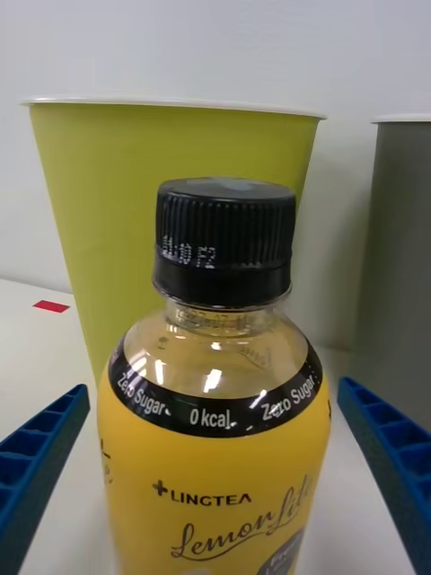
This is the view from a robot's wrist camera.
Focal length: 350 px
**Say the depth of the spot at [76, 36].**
0.339 m

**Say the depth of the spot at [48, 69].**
0.360 m

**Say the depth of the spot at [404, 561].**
0.201 m

